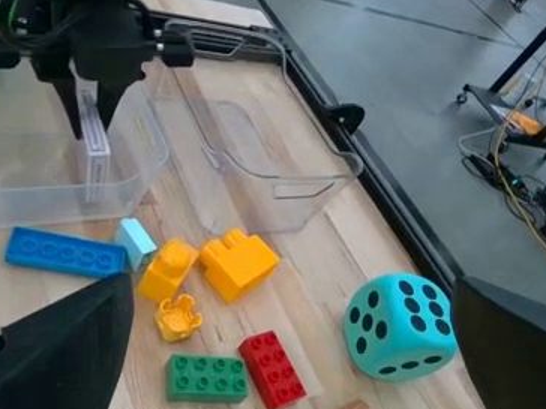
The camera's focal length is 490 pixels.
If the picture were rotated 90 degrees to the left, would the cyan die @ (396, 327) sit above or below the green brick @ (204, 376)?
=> above
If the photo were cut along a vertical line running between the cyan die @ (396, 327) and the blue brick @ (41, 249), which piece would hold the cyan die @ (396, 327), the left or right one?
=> right
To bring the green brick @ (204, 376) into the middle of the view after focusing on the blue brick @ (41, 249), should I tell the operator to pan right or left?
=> right
